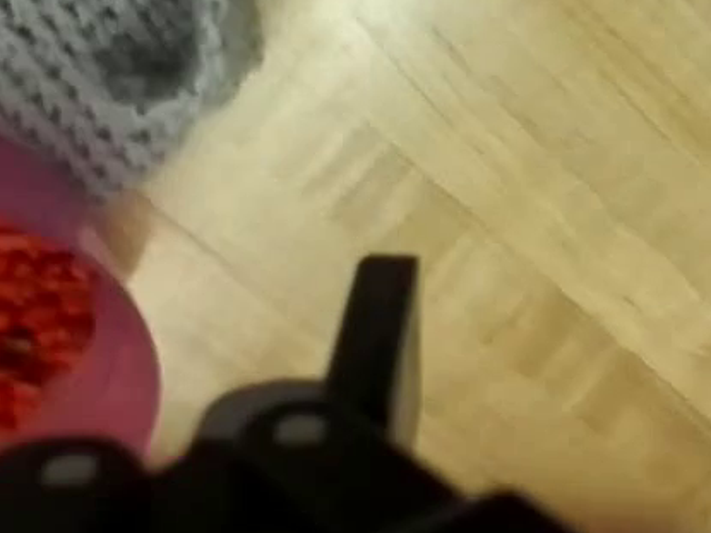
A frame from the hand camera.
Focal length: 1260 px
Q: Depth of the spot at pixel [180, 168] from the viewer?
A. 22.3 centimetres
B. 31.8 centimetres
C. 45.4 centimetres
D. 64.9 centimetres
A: B.
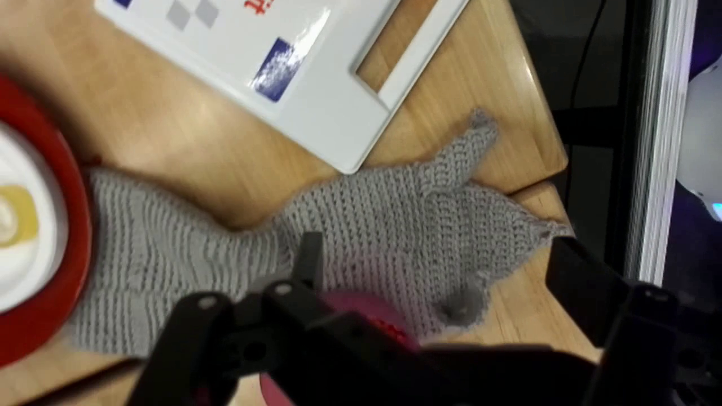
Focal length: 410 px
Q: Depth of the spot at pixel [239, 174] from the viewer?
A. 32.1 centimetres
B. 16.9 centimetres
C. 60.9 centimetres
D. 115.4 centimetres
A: A.
